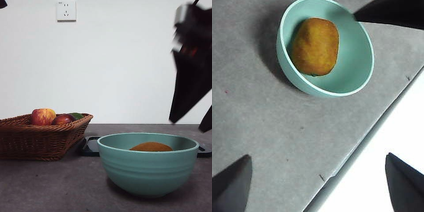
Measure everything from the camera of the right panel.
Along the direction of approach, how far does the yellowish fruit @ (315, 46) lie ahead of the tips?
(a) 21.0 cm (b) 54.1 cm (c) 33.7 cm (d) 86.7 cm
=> a
